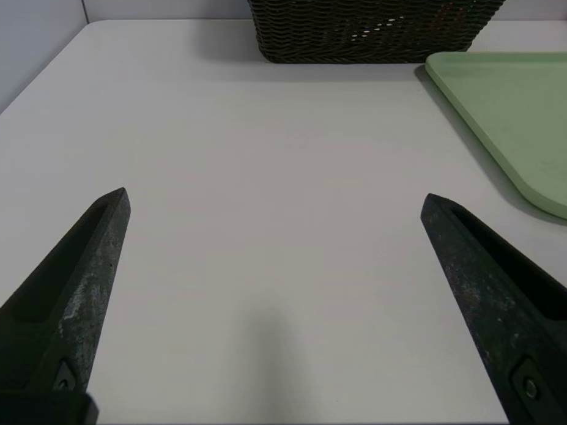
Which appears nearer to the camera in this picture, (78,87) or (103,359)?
(103,359)

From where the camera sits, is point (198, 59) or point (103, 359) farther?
point (198, 59)

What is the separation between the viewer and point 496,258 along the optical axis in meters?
0.10

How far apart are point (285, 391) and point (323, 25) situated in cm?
36.5

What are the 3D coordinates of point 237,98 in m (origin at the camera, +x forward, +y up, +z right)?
(0.389, 0.113, -0.046)

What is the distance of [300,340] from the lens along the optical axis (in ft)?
0.65

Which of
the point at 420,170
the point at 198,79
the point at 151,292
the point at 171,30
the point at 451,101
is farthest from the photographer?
the point at 171,30

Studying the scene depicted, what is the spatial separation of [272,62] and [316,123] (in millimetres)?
142

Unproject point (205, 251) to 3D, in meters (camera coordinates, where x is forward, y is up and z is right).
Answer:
(0.237, -0.023, -0.048)

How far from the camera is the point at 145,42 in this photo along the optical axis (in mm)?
496

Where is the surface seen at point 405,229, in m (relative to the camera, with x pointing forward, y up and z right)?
(0.261, -0.011, 0.077)

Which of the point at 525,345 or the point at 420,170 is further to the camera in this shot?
the point at 420,170

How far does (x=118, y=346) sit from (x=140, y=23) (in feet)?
1.69

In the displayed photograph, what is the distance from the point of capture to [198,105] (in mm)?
375

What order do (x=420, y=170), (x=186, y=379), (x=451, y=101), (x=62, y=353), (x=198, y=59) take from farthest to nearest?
(x=198, y=59), (x=451, y=101), (x=420, y=170), (x=186, y=379), (x=62, y=353)

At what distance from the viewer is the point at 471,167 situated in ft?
1.04

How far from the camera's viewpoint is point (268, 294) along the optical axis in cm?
21.6

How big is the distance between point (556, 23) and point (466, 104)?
1.102 feet

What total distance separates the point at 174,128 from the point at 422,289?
23.8 centimetres

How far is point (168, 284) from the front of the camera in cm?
21.7

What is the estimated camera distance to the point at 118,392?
0.17 m

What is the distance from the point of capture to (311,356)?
19.1 cm

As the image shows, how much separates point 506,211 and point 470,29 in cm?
24.5
